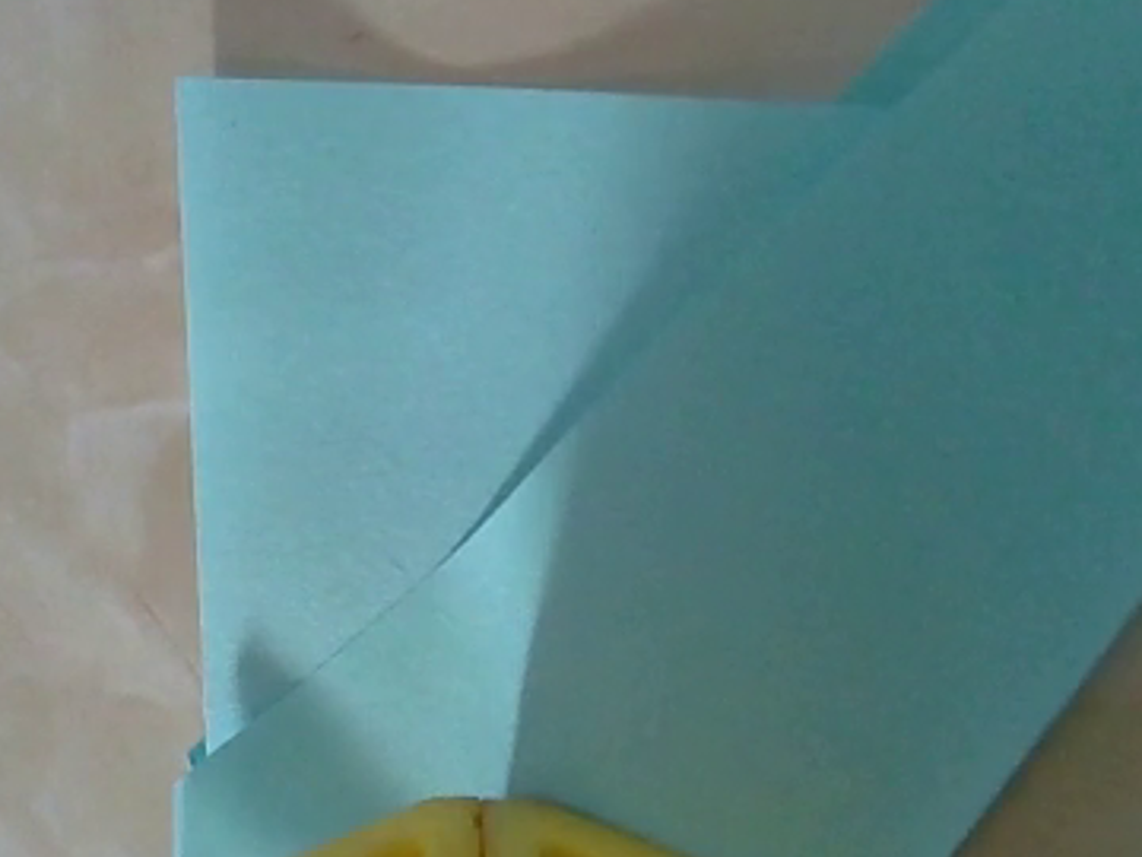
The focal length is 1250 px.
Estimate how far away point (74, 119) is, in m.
0.108
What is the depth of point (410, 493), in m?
0.090
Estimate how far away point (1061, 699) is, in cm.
6.5
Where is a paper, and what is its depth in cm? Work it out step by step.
Position in the image: (781, 611)
Opposite edges: (662, 335), (1040, 733)
Size in pixels = √((1040 - 662)² + (733 - 335)²) = 549 px
Physical size ≈ 3.0 cm
Depth = focal length × physical size / size in pixels = 1250 × 3.0 / 549 = 6.8 cm
